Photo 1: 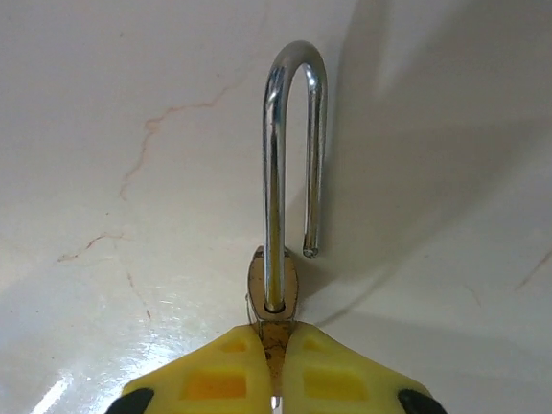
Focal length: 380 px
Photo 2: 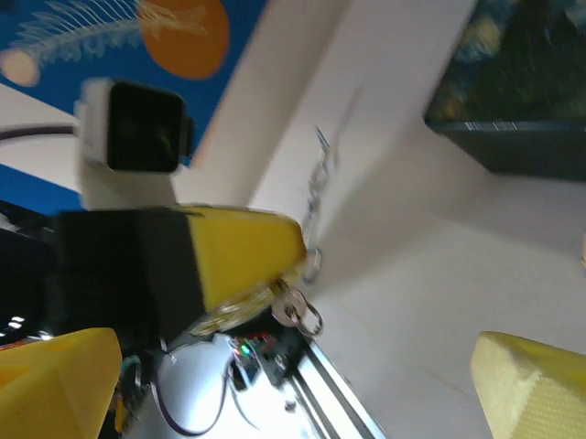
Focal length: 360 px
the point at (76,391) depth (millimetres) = 77
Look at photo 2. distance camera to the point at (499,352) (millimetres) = 82
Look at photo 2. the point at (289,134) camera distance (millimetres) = 697
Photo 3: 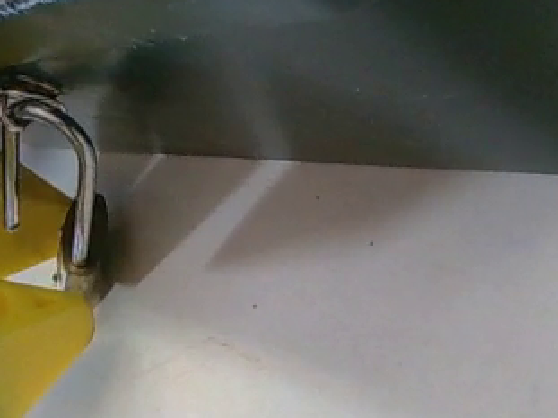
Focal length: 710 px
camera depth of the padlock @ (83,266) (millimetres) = 202
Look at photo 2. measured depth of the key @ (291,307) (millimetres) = 140
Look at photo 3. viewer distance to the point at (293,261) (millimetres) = 169
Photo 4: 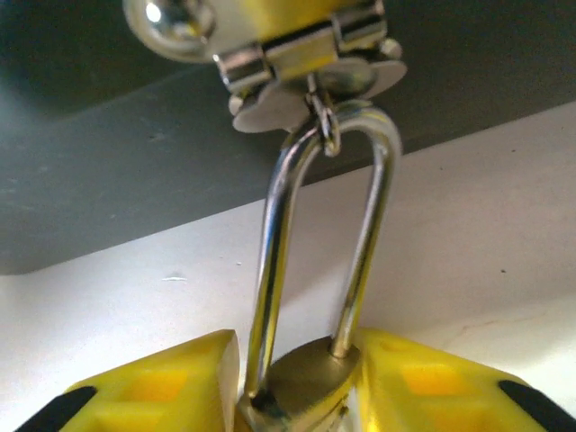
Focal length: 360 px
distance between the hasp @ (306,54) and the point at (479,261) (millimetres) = 75
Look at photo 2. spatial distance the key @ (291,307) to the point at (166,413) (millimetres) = 670
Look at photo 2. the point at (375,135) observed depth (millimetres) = 455
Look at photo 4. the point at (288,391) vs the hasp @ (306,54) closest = hasp @ (306,54)
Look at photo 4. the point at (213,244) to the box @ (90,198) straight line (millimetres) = 39
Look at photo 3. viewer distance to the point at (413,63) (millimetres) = 89
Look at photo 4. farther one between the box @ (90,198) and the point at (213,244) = point at (213,244)
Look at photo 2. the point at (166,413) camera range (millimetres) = 673
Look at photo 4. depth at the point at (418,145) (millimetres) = 94
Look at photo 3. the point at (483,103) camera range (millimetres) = 99
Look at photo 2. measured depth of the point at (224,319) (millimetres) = 144
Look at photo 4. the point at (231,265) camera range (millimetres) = 105
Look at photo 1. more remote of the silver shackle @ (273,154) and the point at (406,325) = point at (406,325)
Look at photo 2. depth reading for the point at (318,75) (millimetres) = 685
